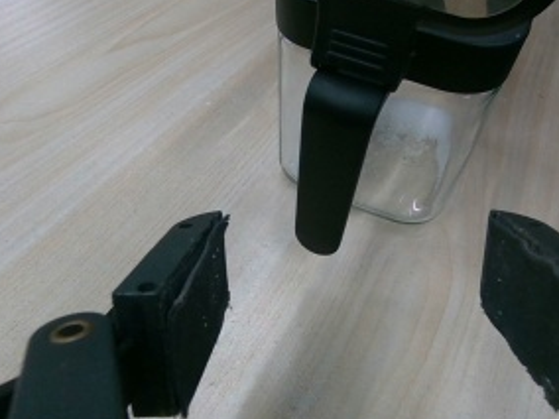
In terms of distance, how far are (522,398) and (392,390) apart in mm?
42

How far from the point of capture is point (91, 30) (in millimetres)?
263

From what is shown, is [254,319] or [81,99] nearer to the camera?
[254,319]

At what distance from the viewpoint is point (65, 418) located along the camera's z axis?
0.052m

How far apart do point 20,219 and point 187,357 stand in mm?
132

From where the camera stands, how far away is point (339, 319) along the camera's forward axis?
0.482 ft

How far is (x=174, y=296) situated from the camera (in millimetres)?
72

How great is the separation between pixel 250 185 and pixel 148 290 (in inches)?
4.66

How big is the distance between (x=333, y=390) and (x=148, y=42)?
0.217 meters

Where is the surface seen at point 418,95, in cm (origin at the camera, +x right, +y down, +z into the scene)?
(4.2, -3.4, 12.4)

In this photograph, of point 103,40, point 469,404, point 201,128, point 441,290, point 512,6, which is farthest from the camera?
point 103,40

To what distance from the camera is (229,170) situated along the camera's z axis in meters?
0.191

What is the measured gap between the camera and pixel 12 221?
0.574 feet

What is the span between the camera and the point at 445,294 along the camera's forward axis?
0.152m

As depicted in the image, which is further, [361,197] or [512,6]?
[361,197]

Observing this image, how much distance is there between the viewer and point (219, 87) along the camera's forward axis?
229 mm

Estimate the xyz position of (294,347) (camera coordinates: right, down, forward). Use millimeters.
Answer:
(5, 46, 141)

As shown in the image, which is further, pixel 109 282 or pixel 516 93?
pixel 516 93

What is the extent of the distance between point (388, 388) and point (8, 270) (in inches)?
5.43

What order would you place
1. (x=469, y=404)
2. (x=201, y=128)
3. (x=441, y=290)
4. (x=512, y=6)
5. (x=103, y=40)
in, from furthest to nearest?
(x=103, y=40) > (x=201, y=128) > (x=441, y=290) > (x=469, y=404) > (x=512, y=6)

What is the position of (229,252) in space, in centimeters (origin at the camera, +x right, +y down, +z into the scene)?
(-1.9, 1.6, 16.5)

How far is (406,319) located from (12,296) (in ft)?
0.445

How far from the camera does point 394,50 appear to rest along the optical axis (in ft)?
0.330
